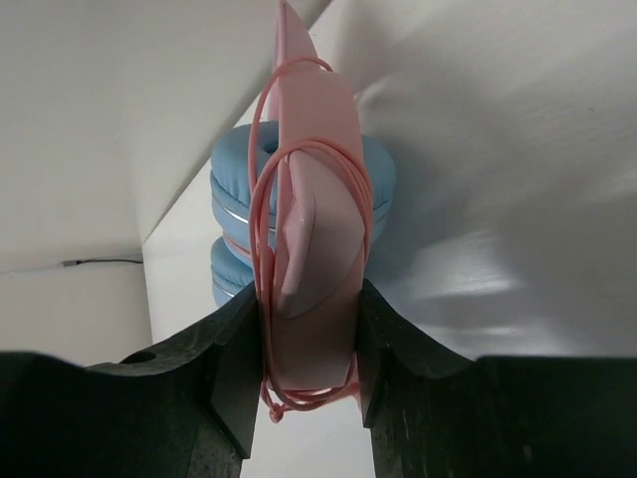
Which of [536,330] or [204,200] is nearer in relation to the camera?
[536,330]

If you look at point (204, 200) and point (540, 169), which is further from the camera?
point (204, 200)

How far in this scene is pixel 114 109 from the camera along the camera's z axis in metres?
0.304

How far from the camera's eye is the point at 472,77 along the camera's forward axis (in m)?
0.152

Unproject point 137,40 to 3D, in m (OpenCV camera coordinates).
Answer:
(-0.114, -0.118, 0.232)

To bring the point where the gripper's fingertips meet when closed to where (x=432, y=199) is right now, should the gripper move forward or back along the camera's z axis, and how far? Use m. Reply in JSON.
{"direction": "forward", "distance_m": 0.024}

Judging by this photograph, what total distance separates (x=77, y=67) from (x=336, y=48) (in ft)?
0.547

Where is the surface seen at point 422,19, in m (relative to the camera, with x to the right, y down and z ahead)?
(0.042, -0.095, 0.170)

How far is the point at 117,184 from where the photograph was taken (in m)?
0.477

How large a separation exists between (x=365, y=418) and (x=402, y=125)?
0.433 feet

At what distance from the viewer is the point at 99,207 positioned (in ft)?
1.810

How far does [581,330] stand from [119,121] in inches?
13.73

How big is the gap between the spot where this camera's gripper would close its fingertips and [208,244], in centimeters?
33.7

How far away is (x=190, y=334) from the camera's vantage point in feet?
0.294

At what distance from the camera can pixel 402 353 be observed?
3.07 inches

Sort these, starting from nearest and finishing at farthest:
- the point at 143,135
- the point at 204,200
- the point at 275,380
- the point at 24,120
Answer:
1. the point at 275,380
2. the point at 24,120
3. the point at 143,135
4. the point at 204,200

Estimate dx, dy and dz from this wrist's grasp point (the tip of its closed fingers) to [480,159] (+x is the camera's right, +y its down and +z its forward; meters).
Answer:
(0.065, -0.049, 0.002)

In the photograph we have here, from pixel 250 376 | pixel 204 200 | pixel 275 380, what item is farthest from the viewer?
pixel 204 200

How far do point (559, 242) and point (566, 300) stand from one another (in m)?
0.019

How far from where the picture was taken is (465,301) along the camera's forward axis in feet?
0.530

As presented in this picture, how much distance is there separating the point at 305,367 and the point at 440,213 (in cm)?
8.8

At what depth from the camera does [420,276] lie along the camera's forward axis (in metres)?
0.182

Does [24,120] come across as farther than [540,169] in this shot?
Yes

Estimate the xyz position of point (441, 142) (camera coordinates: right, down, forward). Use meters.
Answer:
(0.049, -0.040, 0.167)

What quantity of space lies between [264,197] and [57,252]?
82.0cm

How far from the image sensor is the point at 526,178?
13.7cm

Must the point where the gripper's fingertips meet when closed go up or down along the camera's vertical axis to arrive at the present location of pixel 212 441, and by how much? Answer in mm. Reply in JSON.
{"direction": "down", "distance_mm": 21}
